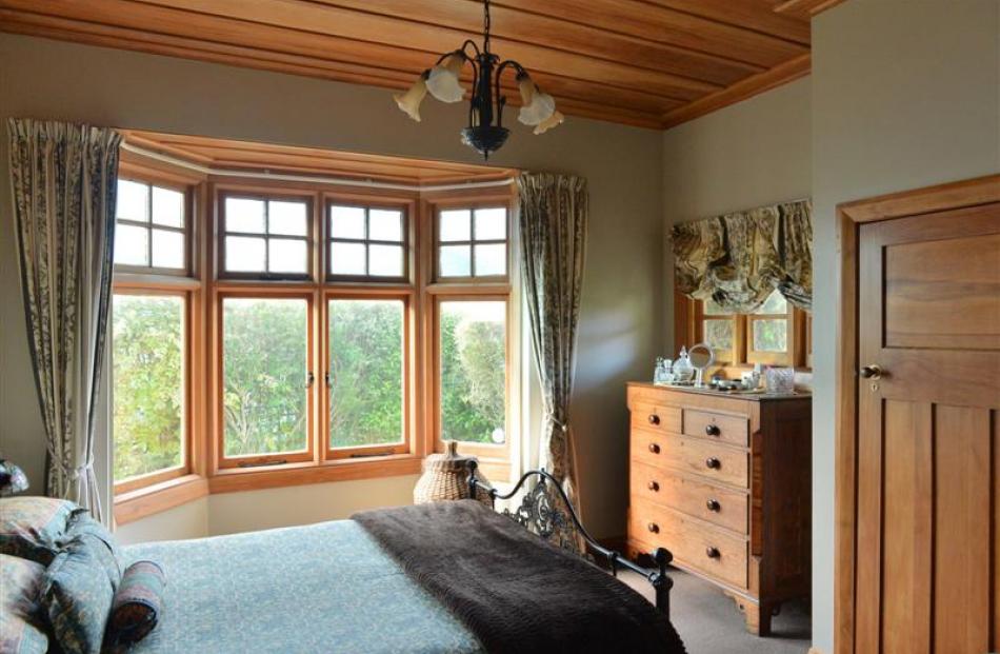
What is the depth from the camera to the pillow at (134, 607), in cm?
181.3
